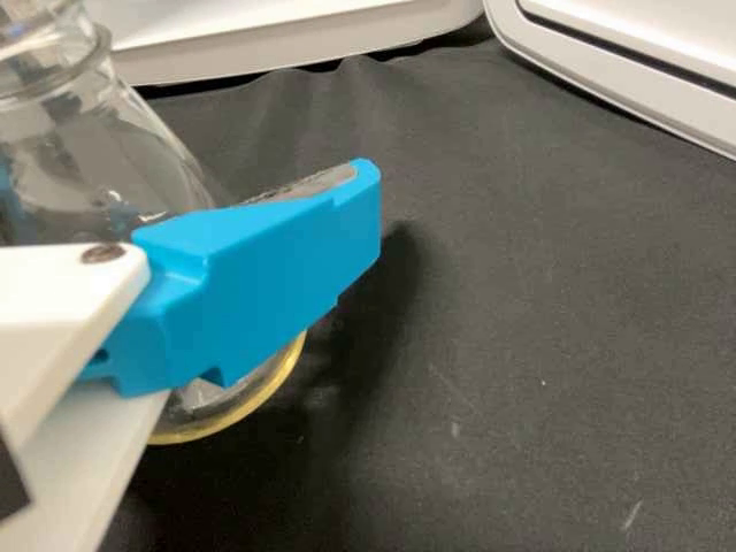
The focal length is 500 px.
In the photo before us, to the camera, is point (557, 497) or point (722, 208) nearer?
point (557, 497)

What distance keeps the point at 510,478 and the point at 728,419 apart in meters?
0.065

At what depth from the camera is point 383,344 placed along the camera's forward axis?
0.572 ft

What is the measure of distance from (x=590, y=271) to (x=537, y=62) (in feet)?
0.453

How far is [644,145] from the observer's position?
0.222 metres

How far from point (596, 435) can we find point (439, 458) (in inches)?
1.79

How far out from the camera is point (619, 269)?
182 mm

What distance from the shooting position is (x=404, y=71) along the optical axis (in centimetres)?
29.2

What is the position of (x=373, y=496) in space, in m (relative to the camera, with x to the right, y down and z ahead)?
(0.003, 0.062, 0.143)

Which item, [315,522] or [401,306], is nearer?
[315,522]

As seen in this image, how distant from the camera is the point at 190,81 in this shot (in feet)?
1.025

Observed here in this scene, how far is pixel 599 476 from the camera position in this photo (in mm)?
139

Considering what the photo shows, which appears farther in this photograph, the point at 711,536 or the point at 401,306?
the point at 401,306

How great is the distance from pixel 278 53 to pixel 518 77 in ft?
0.458

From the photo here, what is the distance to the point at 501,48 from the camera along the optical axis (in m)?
0.295

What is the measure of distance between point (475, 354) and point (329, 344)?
0.166 ft

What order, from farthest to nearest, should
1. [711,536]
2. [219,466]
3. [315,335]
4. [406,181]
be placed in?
[406,181], [315,335], [219,466], [711,536]

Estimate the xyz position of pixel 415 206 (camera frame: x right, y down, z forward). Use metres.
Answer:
(0.023, -0.031, 0.217)

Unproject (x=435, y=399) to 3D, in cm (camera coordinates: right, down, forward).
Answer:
(2.3, 3.9, 15.9)

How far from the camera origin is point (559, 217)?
202mm

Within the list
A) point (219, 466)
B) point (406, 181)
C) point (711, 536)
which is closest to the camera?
point (711, 536)

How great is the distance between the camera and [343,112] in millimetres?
274

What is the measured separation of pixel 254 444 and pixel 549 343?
10.1 centimetres
